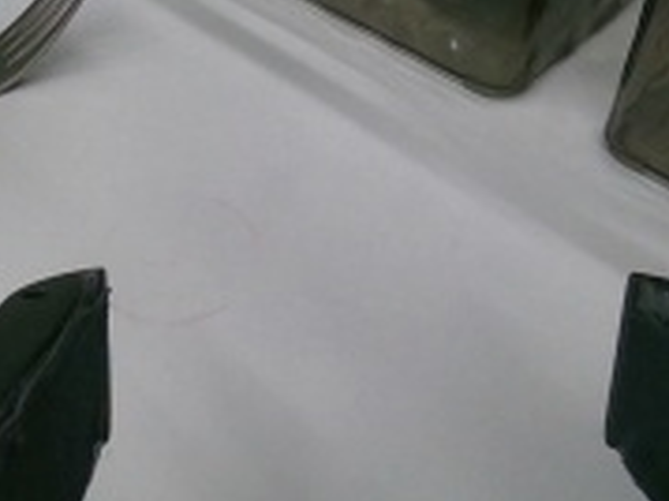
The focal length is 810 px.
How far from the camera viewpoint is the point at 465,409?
0.165 metres

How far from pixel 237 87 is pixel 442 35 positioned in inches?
2.30

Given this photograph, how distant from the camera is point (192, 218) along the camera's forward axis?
19.9 cm

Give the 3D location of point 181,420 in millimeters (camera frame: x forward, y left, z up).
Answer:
(164, 32, -35)

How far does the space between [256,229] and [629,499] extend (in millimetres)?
99

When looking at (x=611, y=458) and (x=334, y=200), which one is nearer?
(x=611, y=458)

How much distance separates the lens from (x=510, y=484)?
0.156m

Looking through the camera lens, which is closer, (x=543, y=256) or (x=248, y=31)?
(x=543, y=256)

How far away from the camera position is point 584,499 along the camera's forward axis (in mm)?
153

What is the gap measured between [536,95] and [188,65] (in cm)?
9.9

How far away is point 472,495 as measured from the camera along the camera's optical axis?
0.506 ft

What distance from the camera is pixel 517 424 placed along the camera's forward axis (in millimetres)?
163

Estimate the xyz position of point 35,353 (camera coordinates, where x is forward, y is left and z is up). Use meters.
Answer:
(0.076, 0.029, -0.010)

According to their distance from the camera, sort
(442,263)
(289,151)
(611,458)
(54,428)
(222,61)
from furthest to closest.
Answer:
(222,61)
(289,151)
(442,263)
(611,458)
(54,428)

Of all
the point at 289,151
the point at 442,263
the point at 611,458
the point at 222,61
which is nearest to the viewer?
the point at 611,458

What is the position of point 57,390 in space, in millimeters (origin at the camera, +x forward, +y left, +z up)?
(78, 27, -14)

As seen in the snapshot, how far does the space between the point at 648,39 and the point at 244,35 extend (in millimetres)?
115

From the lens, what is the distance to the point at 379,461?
0.520ft

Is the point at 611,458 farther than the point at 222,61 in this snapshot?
No

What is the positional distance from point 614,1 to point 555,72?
3.1 centimetres

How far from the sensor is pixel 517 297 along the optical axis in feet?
0.599

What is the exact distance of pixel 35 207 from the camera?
0.202m

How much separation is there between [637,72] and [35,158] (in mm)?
152
